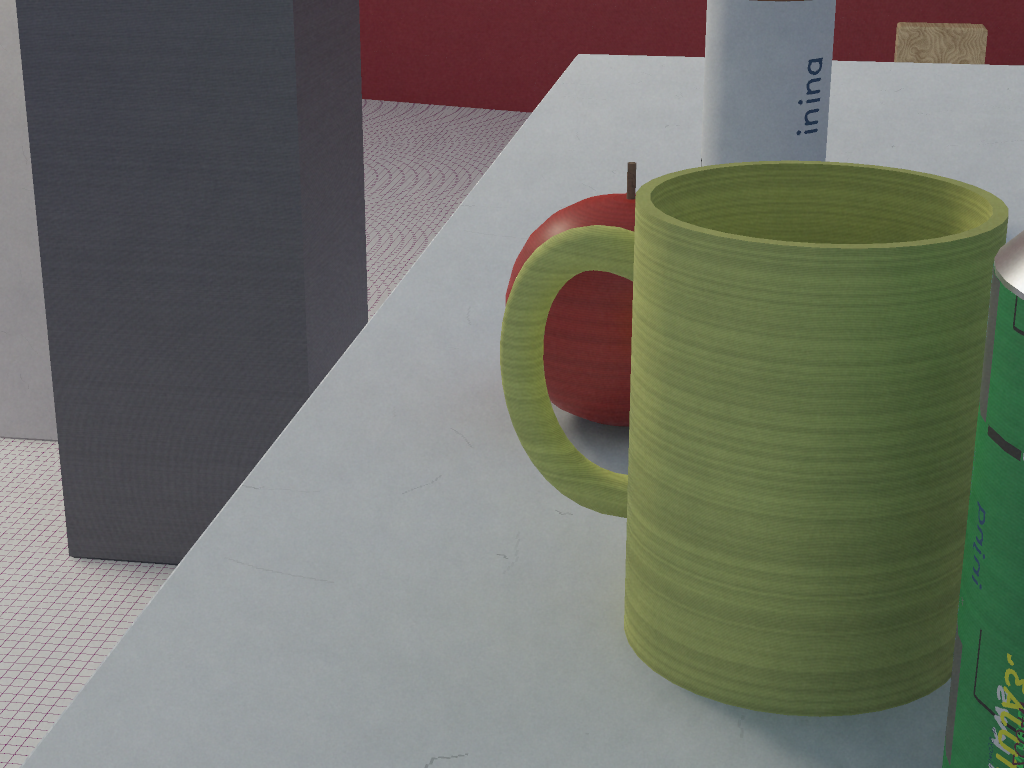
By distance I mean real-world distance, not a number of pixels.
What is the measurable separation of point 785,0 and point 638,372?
38.9 cm

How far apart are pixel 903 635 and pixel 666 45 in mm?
3888

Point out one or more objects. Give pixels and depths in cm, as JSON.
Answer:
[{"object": "mug", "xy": [784, 423], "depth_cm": 31.9}]

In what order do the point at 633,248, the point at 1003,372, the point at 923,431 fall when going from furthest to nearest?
the point at 633,248 → the point at 923,431 → the point at 1003,372

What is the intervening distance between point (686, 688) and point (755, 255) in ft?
0.311

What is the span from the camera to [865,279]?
308mm

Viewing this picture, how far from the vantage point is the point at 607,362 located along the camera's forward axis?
45.6 centimetres

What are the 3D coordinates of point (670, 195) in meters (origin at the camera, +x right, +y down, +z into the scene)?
(0.034, -0.040, 0.360)

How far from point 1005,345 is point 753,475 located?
0.258ft

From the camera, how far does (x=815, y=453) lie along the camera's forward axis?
12.59 inches

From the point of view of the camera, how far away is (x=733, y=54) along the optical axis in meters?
0.705

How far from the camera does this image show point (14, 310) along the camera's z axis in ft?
6.980

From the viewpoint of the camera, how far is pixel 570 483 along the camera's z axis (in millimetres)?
386

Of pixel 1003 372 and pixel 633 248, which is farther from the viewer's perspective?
pixel 633 248

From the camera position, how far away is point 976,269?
0.318m

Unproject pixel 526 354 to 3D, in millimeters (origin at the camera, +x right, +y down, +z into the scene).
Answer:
(3, -7, 383)

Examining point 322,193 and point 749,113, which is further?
point 322,193

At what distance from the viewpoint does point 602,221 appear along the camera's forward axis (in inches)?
18.25
